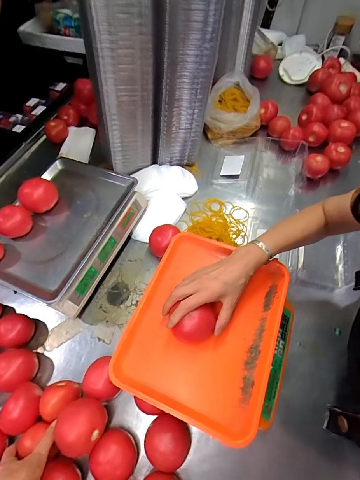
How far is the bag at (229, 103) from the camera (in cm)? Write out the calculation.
Opposite edges: (232, 72), (232, 143)
Actual size ≈ 24.1 cm
Size in pixels = 143 - 72 = 71 px
Focal length ≈ 250 px
Distance from the camera = focal length * actual size / size in pixels = 250 * 24.1 / 71 = 84.9 cm
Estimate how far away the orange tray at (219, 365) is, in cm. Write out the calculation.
Opposite edges: (276, 260), (193, 427)
Actual size ≈ 32.3 cm
Size in pixels = sqrt((276 - 193)^2 + (427 - 260)^2) = 186 px
Distance from the camera = focal length * actual size / size in pixels = 250 * 32.3 / 186 = 43.4 cm
